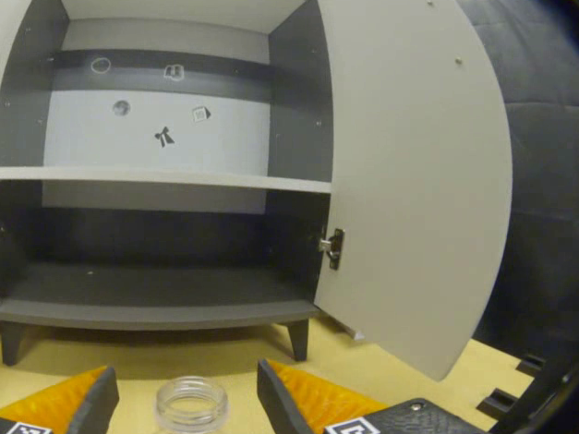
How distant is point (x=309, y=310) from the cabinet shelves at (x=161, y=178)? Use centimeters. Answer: 29.5
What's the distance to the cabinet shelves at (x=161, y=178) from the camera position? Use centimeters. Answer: 29.6
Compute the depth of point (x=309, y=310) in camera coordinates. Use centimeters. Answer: 42.0
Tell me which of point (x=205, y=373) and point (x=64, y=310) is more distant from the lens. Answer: point (x=205, y=373)
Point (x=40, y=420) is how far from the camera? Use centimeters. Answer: 5.2
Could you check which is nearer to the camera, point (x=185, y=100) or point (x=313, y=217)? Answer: point (x=313, y=217)
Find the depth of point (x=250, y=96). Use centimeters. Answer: 62.6
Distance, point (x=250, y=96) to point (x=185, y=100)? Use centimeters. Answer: 15.4
